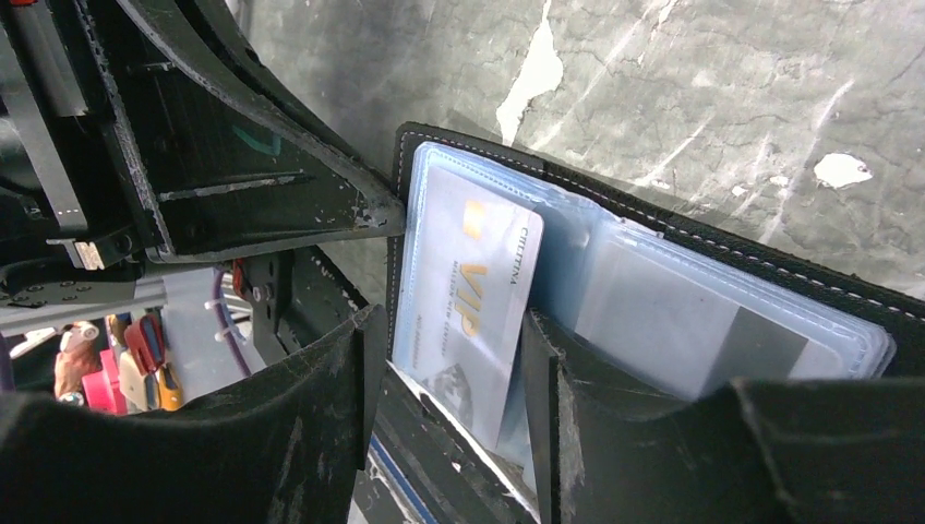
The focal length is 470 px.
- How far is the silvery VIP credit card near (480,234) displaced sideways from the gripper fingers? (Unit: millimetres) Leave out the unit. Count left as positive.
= -9
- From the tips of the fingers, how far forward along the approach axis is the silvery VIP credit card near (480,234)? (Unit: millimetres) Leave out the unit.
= 19
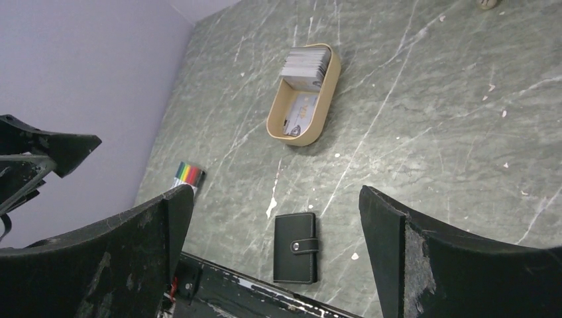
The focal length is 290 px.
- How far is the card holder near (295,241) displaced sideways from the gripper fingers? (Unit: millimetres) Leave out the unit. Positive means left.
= -20
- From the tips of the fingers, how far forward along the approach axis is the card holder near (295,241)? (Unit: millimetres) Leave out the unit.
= 103
